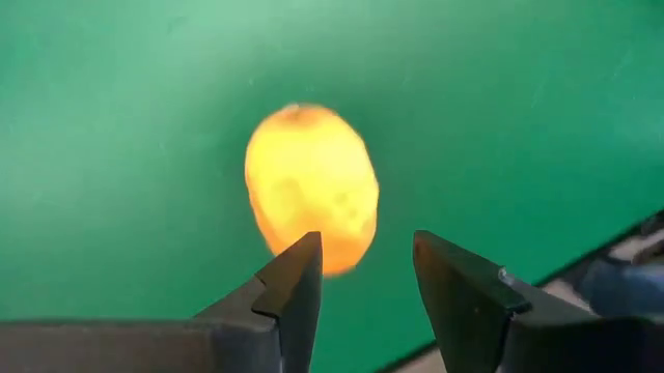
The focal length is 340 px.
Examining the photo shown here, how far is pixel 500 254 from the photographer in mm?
223

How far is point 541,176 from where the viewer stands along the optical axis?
0.682 feet

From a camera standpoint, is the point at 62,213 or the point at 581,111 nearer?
the point at 62,213

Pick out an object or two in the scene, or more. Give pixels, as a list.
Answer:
- yellow lemon (310, 187)

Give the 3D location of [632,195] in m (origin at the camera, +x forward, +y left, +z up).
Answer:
(0.225, -0.201, -0.003)

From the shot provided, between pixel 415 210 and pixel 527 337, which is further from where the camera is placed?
pixel 415 210

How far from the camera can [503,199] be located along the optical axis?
0.209 metres

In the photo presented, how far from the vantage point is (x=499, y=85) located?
183 mm

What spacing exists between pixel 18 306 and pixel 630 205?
38.0 cm

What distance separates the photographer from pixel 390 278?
0.707 ft

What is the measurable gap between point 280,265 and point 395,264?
0.484 feet

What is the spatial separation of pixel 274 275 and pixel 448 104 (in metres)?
0.147

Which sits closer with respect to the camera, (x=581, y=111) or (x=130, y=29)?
(x=130, y=29)

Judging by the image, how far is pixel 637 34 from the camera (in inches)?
7.34

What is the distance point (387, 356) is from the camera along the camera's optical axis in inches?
9.41

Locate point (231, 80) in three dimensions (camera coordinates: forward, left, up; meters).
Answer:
(0.159, 0.049, 0.052)

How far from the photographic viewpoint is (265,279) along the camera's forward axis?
2.78 inches

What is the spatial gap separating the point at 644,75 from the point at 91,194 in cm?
31.3
